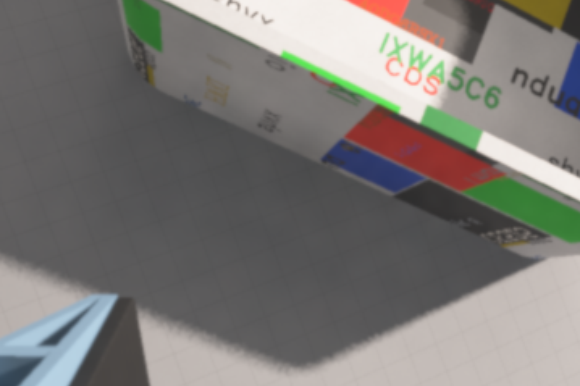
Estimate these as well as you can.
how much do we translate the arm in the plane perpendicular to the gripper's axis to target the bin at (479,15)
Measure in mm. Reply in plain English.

Lining the jaws up with the bin requires a translation of 22 millimeters right and 0 millimeters up.

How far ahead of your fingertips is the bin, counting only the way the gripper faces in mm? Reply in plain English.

The remaining forward travel before the fingers are even with the bin is 169 millimeters.

